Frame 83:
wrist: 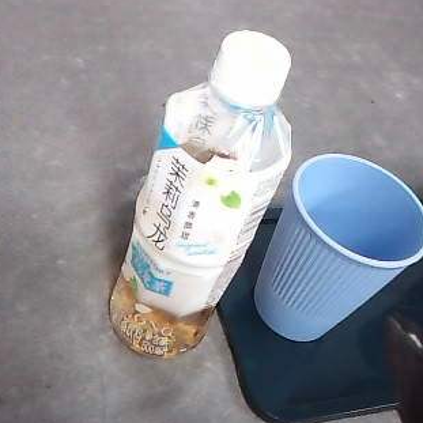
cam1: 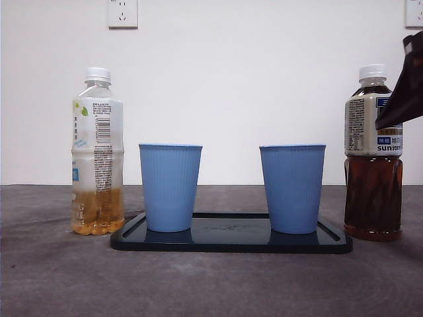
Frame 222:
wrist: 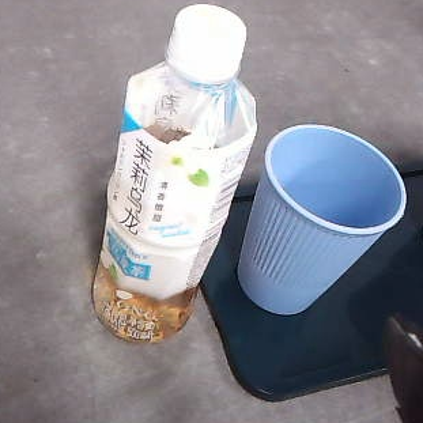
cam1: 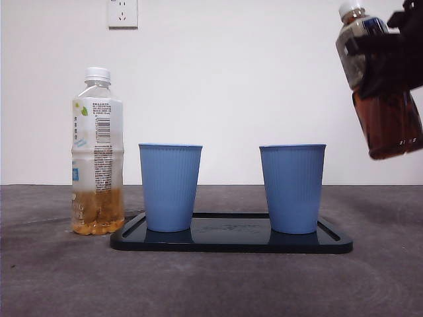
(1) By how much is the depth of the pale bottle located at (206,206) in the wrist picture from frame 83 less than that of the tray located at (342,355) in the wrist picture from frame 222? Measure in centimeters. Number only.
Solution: 11.8
